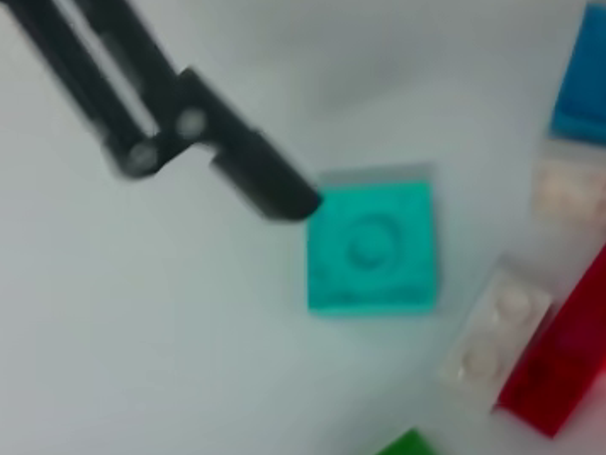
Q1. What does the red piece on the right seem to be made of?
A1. Shiny plastic.

Q2. Pixel (x=211, y=309) vs pixel (x=134, y=33): is the first one farther from the camera? Return JSON.
A2. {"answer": true}

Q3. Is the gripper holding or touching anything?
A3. The gripper's black finger is right by the corner of a teal block and may be touching it, but it doesn't appear to be holding anything.

Q4. distance camera the teal block @ (x=374, y=245)
[cm] Return JSON.
A4. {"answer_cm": 25.7}

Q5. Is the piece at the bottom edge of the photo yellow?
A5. No, it's green.

